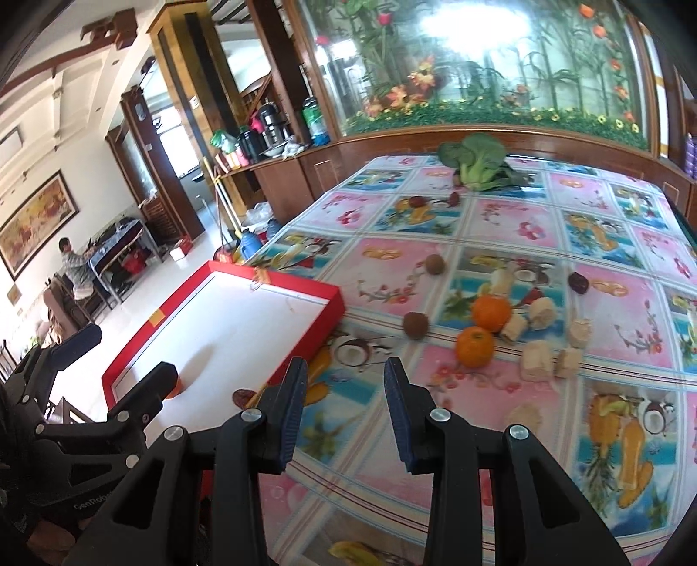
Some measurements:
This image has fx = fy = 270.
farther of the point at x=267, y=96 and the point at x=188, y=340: point at x=267, y=96
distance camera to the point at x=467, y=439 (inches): 2.4
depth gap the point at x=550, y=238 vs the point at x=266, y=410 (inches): 7.2
